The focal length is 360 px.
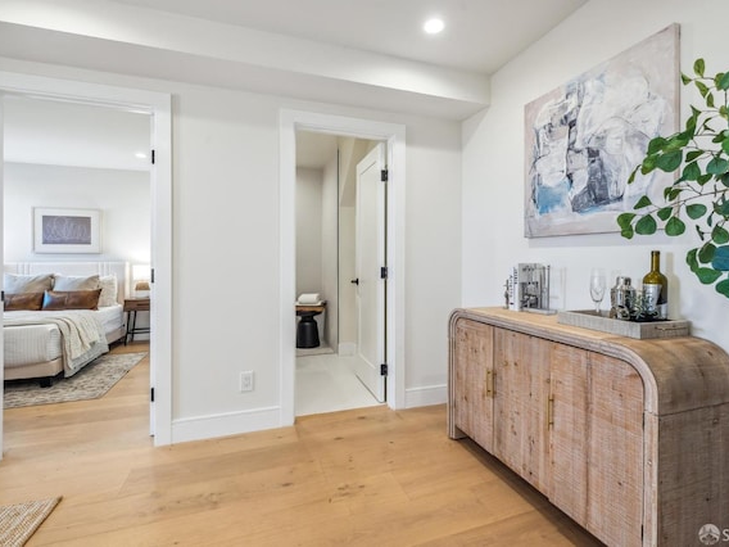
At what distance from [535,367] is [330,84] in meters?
2.02

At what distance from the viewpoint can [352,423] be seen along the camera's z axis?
2.55m

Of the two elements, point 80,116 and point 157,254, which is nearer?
point 157,254

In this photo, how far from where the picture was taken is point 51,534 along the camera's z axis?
1.53 meters

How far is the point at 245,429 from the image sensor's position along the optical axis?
2435 millimetres

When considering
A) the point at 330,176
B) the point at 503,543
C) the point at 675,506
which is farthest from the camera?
the point at 330,176

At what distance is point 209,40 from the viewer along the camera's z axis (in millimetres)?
2021

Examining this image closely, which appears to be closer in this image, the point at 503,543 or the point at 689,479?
the point at 689,479

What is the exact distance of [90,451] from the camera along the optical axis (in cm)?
220

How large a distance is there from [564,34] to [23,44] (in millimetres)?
2873

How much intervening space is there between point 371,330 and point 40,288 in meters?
4.20

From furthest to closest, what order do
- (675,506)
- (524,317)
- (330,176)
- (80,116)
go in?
(330,176)
(80,116)
(524,317)
(675,506)

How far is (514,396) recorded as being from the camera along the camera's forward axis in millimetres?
1771

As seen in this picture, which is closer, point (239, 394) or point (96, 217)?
point (239, 394)

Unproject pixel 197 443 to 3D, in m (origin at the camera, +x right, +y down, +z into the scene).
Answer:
(-1.05, 1.07, 2.30)

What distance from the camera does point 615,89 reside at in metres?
1.68

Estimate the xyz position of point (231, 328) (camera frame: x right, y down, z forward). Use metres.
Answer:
(-0.88, 0.36, 2.43)

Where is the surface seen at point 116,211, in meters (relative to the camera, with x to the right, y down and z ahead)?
(-3.54, -0.89, 5.28)

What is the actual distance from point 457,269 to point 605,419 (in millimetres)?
1731

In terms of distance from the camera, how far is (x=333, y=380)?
3452 mm

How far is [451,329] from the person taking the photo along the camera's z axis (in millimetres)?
2277

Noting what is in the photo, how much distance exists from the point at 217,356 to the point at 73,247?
4.16 meters

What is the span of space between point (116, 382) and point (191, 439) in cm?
167
